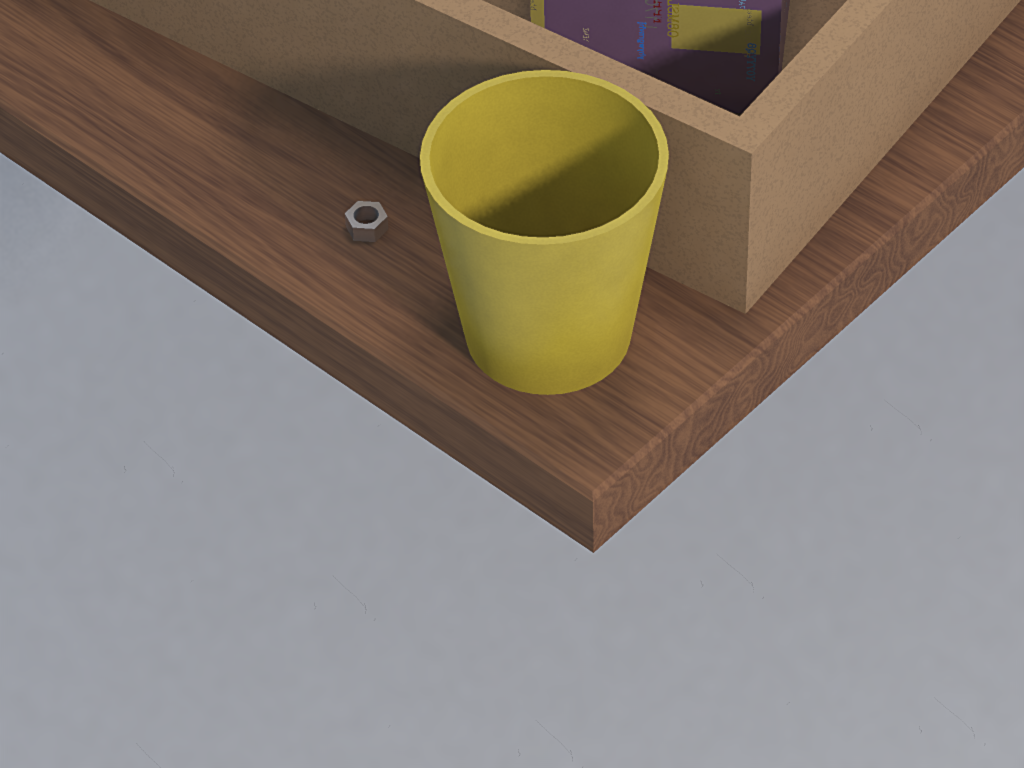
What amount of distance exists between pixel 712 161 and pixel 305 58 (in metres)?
0.17

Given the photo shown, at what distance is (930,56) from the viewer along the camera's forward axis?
47.30 inches

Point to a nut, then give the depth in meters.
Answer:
(366, 213), 1.188 meters

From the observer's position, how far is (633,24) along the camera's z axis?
1191 mm

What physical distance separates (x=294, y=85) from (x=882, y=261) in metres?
0.22

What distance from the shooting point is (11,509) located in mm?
2041

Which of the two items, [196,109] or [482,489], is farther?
[482,489]

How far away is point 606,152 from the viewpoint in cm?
112.5

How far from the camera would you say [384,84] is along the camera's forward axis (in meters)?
1.19

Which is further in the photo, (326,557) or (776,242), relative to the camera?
(326,557)

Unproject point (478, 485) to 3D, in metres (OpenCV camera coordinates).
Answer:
(-0.020, 0.060, 2.045)

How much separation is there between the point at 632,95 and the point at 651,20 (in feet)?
0.29

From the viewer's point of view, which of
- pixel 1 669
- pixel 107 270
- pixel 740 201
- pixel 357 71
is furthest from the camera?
pixel 107 270

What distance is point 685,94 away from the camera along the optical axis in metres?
1.12

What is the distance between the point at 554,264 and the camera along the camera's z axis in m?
1.07

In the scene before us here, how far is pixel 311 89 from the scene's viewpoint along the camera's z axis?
4.007ft

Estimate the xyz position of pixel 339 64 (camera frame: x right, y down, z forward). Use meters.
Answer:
(-0.060, -0.111, 1.202)

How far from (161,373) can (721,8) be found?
0.98 metres
